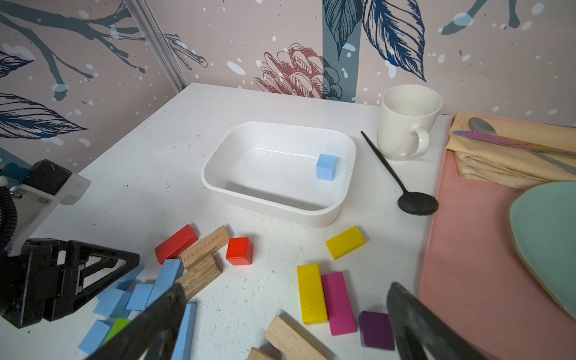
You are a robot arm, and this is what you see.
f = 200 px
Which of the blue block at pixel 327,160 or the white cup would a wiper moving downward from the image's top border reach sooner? the white cup
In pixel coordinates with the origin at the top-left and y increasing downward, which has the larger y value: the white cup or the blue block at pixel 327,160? the blue block
